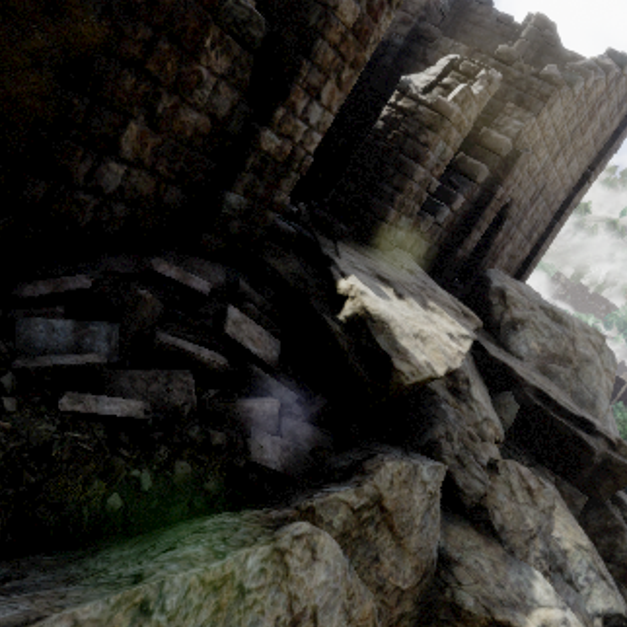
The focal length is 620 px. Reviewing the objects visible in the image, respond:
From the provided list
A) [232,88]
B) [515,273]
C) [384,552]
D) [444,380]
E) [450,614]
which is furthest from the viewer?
[515,273]

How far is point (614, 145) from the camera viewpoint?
24167 millimetres

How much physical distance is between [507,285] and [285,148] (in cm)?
1053

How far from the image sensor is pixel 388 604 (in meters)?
6.85

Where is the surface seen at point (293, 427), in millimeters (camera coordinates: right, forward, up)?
(-215, 7467, -1364)

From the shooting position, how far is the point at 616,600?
10935 millimetres

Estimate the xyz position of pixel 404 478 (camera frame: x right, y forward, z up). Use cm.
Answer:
(108, 717, -191)

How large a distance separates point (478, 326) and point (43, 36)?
34.4ft

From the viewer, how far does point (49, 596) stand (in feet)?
11.9

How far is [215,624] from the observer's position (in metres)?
4.11

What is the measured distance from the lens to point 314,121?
354 inches

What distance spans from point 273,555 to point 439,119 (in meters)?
9.73

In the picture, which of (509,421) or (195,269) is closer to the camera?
(195,269)

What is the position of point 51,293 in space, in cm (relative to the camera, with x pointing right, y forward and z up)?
(-265, 654, 21)

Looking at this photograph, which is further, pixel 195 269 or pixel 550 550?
pixel 550 550

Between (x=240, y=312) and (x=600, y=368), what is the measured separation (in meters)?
15.6

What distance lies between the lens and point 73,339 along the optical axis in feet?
20.5

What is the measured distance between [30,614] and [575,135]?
70.8 feet

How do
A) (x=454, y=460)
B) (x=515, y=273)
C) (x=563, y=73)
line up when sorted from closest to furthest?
(x=454, y=460) < (x=563, y=73) < (x=515, y=273)

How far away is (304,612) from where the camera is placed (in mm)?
4732

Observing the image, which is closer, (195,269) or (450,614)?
(450,614)

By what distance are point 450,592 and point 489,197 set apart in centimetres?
1182

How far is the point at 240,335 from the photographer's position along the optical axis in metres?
7.54
